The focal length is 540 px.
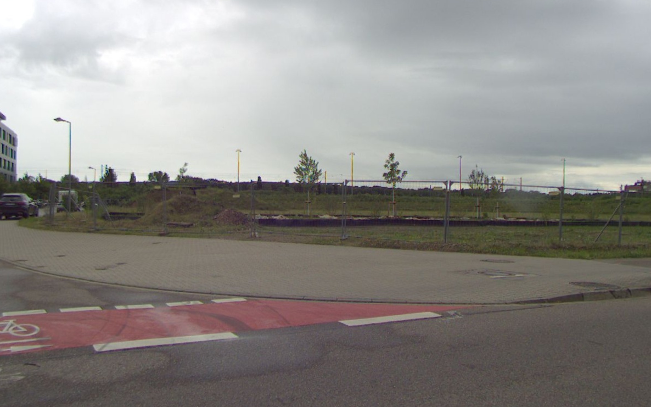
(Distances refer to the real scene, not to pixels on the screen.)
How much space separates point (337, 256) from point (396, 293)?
443 cm

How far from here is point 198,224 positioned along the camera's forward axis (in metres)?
21.2

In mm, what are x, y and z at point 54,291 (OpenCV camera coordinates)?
(-3944, 1238, 7440)

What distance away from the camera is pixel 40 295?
23.3ft

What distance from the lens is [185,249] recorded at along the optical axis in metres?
13.8

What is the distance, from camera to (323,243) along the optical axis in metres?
16.1

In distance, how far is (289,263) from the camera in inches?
446

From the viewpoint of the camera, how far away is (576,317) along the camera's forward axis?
7.28 meters

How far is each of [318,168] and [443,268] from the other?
3999cm

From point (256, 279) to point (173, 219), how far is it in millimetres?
16260

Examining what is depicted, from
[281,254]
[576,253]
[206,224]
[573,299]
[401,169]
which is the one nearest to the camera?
[573,299]

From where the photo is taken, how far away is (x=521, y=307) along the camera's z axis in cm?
761

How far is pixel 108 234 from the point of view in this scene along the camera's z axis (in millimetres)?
18277

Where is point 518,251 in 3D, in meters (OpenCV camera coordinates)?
(5.00, 1.21, 14.88)

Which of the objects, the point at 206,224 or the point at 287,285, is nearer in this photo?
the point at 287,285

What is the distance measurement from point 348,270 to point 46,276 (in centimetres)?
550

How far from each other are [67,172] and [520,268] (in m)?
38.2

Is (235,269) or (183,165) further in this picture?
(183,165)

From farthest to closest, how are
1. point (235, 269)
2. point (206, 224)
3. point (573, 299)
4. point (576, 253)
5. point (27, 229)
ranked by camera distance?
point (206, 224) > point (27, 229) > point (576, 253) > point (235, 269) > point (573, 299)

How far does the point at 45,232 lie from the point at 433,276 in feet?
50.4

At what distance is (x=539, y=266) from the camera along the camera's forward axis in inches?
452

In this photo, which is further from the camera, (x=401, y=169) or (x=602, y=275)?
(x=401, y=169)

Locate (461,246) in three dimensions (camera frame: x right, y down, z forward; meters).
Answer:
(3.82, 1.18, 16.00)
